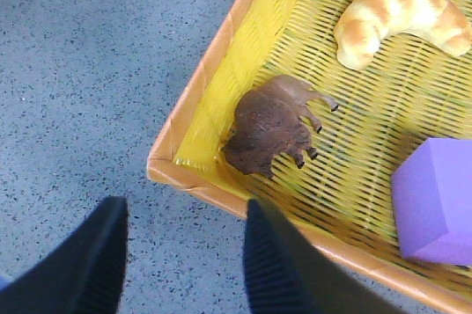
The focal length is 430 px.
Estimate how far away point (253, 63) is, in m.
0.33
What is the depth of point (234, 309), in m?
0.28
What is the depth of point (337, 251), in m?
0.22
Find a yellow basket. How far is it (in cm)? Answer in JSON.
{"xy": [408, 98], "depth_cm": 34.4}
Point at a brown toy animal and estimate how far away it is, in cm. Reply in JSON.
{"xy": [271, 128], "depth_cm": 28.7}
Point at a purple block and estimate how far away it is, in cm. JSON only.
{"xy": [431, 183], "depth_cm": 25.6}
